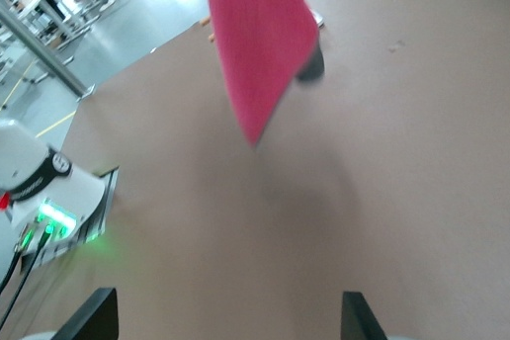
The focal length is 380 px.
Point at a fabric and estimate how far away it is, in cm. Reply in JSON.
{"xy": [263, 24], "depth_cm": 39.6}
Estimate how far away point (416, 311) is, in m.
0.38
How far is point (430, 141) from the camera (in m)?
0.50
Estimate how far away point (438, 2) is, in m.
0.68
